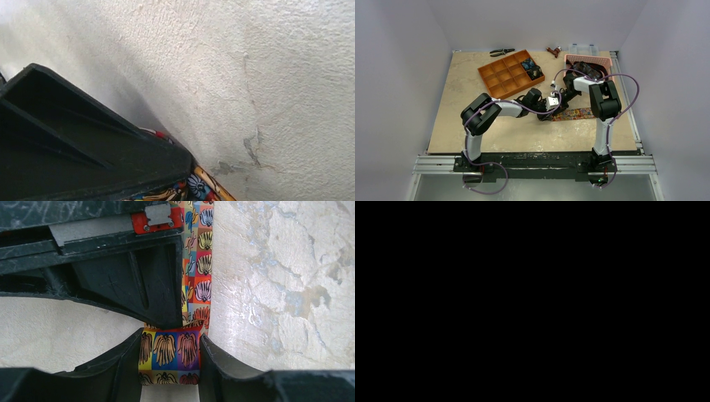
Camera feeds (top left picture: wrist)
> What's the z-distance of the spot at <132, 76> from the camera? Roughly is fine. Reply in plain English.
The camera sees the spot at <132, 76> at a depth of 0.15 m.
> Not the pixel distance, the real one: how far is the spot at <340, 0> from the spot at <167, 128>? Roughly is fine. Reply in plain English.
The straight-line distance between the spot at <340, 0> and the spot at <167, 128> is 0.09 m.
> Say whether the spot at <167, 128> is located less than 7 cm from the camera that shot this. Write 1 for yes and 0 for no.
0
